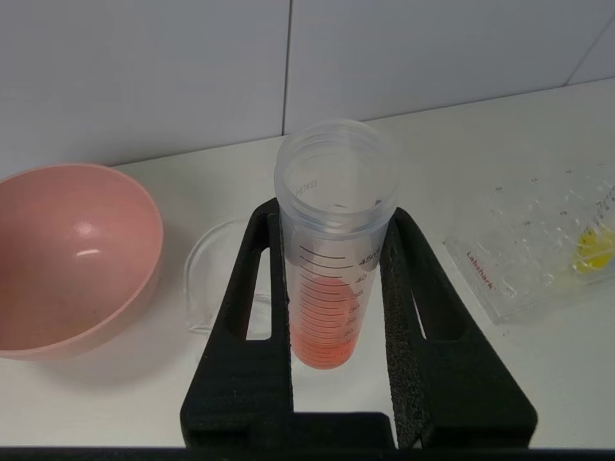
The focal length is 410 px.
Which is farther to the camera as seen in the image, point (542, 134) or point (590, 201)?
point (542, 134)

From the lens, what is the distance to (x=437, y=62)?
451 mm

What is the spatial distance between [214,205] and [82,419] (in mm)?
205

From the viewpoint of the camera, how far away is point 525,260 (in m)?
0.363

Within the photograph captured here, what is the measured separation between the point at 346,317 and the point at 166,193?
0.307 metres

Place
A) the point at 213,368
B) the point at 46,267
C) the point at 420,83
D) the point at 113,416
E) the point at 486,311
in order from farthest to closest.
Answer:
the point at 420,83 > the point at 486,311 > the point at 46,267 > the point at 113,416 > the point at 213,368

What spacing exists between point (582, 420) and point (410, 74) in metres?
0.353

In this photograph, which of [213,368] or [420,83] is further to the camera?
[420,83]

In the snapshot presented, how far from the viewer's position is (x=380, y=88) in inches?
17.84

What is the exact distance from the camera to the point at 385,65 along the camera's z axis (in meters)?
0.428

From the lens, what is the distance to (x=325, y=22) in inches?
14.30

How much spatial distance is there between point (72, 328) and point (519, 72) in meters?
0.553

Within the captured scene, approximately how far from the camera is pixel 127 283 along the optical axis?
1.086ft

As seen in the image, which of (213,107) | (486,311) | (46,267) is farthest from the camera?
(213,107)

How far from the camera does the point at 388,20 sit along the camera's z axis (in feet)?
1.263

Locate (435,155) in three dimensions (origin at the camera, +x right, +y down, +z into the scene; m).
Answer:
(0.142, -0.083, 0.462)

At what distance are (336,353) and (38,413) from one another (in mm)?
252

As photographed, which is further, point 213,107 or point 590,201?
point 213,107

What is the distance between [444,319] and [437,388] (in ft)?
0.068

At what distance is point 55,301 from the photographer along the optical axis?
317 mm

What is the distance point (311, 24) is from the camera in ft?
1.178

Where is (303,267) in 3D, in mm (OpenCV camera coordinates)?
(-1, 11, 120)

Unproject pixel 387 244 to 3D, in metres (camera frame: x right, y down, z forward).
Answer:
(0.022, 0.004, 0.114)
